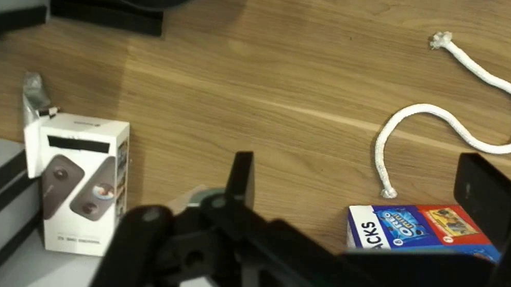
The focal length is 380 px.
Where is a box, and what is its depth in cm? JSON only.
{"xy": [83, 150], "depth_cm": 56.9}
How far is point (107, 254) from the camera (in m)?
0.091
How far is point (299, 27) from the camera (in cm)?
56.8
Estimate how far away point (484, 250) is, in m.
0.580
